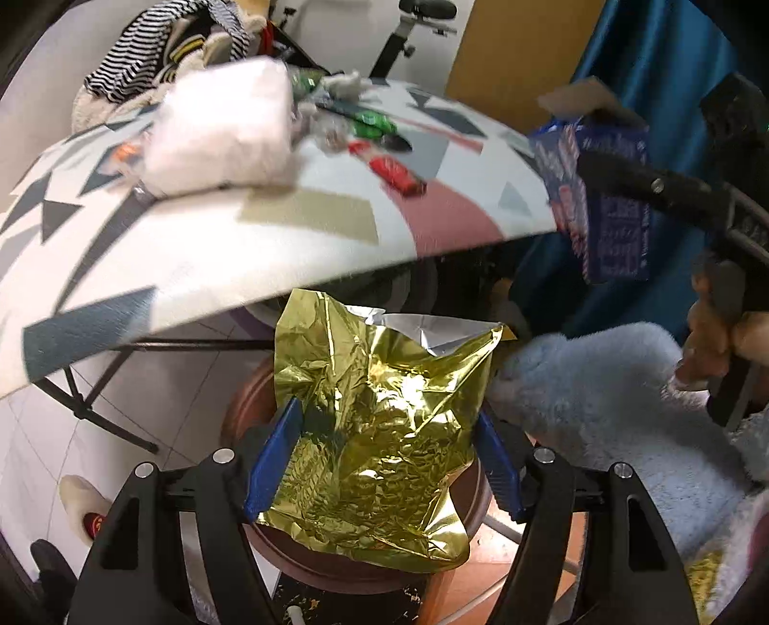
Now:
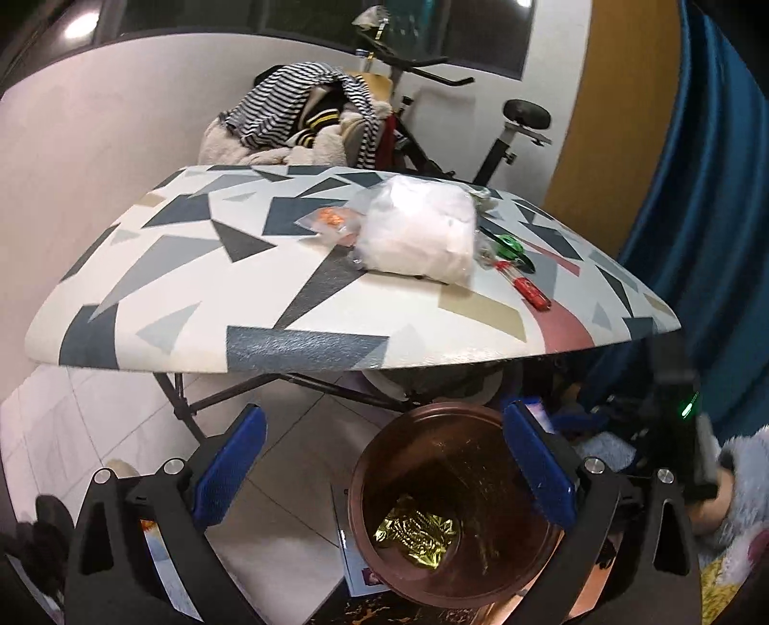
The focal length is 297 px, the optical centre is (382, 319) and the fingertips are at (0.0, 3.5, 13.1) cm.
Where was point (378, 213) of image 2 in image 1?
[160, 126]
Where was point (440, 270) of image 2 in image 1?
[237, 170]
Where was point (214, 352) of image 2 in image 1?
[12, 368]
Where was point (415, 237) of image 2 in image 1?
[195, 138]
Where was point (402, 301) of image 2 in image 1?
[189, 228]
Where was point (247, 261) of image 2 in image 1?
[54, 237]
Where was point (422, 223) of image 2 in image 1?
[204, 118]
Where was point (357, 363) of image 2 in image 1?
[123, 335]
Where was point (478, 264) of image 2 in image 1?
[320, 151]
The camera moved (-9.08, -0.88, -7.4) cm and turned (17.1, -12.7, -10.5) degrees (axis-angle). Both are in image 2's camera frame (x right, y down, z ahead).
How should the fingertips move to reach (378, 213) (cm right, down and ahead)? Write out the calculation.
Match in image 1: (160, 126)
Lens distortion: too large to triangulate
Depth by eye ≈ 26.1 cm
Right of the camera ≈ -0.3 cm
Down from the camera ≈ -9.8 cm
Offset = (right, down, depth) − fingertips = (-0.3, -9.8, 26.1) − (0.0, 3.5, 13.1) = (-0.3, -13.3, 13.0) cm
If I closed now, would that point be between the fingertips? no
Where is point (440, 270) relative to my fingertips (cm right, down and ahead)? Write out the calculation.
Match in image 1: (237, 170)
Lens distortion: too large to triangulate
Depth by eye ≈ 26.4 cm
Right of the camera ≈ 5.3 cm
Down from the camera ≈ -4.5 cm
Offset = (right, down, depth) − fingertips = (5.3, -4.5, 26.4) − (0.0, 3.5, 13.1) = (5.3, -8.0, 13.3) cm
If I closed now, would that point be between the fingertips? no
